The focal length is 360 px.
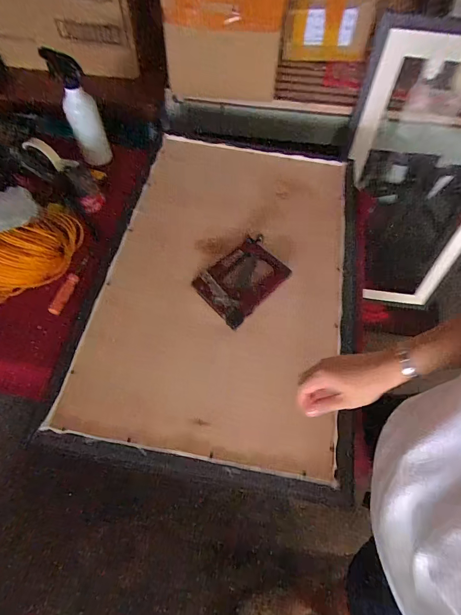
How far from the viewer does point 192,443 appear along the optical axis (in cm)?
54.8

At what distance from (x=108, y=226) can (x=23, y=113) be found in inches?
20.71

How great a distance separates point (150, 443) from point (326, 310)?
397 millimetres

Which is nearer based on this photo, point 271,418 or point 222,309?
point 271,418

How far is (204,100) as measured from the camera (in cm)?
100.8

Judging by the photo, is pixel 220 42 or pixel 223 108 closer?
pixel 220 42

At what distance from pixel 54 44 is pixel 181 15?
383 mm

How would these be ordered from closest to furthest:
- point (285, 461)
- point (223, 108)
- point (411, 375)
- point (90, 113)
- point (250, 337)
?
point (411, 375) → point (285, 461) → point (250, 337) → point (90, 113) → point (223, 108)

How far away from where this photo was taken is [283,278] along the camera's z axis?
2.271 ft

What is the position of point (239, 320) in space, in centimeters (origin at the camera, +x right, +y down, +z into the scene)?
(1.7, 2.5, 66.0)

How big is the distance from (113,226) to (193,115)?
1.728 ft

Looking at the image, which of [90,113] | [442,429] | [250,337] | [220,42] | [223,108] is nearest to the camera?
[442,429]

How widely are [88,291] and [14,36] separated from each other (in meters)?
0.772

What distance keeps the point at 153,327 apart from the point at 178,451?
22.9 centimetres

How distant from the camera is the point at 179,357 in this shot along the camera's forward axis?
64.3cm

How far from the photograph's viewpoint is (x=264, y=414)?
0.598 m

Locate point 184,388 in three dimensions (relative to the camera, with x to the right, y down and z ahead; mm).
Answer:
(-79, 139, 613)

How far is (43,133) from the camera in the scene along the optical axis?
1.030 meters

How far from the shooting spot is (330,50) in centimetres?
106.5

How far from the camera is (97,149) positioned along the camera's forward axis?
857mm

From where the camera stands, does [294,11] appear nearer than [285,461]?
No

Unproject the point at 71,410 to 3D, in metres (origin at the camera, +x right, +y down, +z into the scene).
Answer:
(-0.257, 0.167, 0.576)

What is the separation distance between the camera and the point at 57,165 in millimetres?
732
